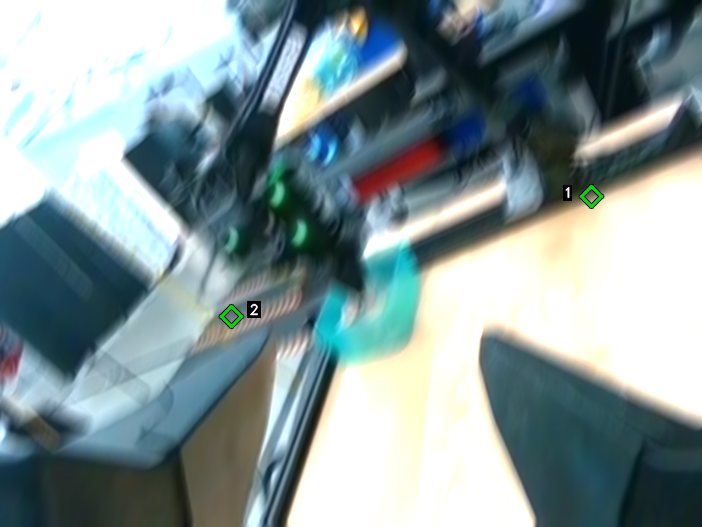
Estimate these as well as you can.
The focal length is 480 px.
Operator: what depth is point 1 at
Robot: 0.650m
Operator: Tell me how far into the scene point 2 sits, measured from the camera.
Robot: 3.663m
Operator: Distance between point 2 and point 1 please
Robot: 3.303m
